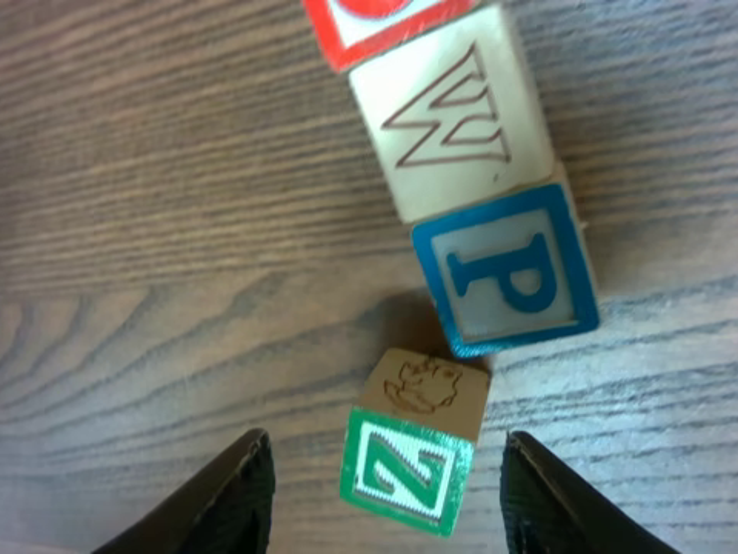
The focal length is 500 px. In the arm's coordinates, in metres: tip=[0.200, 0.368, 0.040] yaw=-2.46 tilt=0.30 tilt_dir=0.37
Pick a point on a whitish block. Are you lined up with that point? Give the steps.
Whitish block: pixel (445, 93)
Where the gripper would land: (419, 377)
Error right in the picture ≈ 0.005 m
Error up in the picture ≈ 0.065 m
Picture right, in the arm's axes = (cos(yaw), sin(yaw)) = (cos(-2.46), sin(-2.46)) = (-0.777, -0.630)
Picture up, in the arm's axes = (-sin(yaw), cos(yaw)) = (0.630, -0.777)
Move = error right * picture right + error up * picture up = 0.005 * (-0.777, -0.630) + 0.065 * (0.630, -0.777) = (0.037, -0.054) m
Goal = tip + move = (0.200, 0.368) + (0.037, -0.054) = (0.237, 0.314) m
Length of the move = sqrt(0.037^2 + (-0.054)^2) = 0.065 m
Lined up (within 0.02 m)? 0.065 >= 0.02, so no
